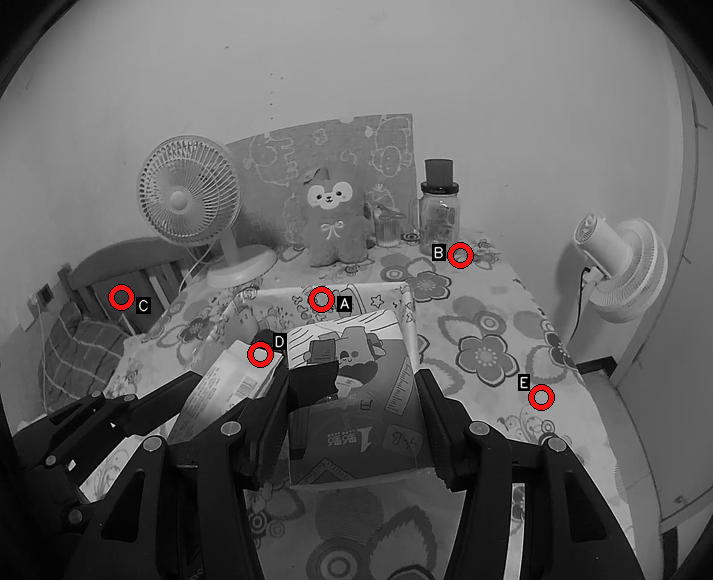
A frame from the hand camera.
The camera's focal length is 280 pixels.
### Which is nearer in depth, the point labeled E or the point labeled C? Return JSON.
{"value": "point labeled E"}

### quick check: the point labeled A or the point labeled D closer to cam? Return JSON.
{"value": "point labeled D"}

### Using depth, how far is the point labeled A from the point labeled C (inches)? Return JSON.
{"value_in": 37.8}

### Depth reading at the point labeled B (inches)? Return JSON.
{"value_in": 20.2}

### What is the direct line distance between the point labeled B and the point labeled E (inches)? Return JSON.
{"value_in": 13.4}

